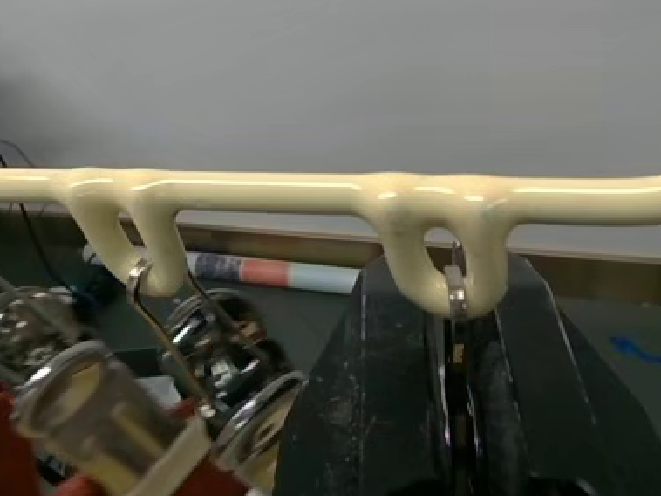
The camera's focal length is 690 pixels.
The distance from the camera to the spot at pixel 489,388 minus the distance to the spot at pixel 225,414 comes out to -0.046 m.
